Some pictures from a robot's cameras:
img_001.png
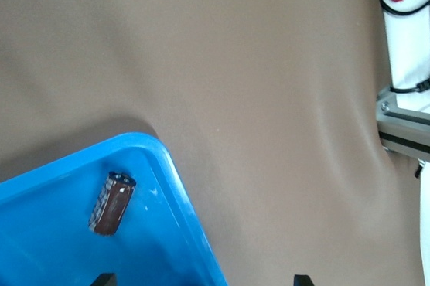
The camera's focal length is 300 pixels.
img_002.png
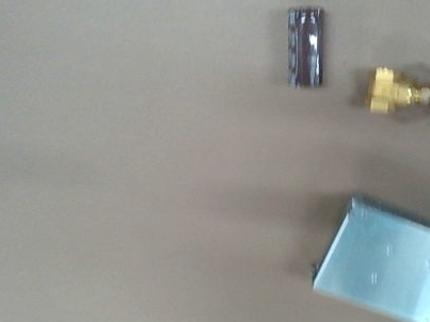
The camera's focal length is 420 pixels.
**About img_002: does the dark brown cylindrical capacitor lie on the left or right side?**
right

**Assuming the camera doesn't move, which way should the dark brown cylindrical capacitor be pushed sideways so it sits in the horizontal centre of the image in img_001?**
right

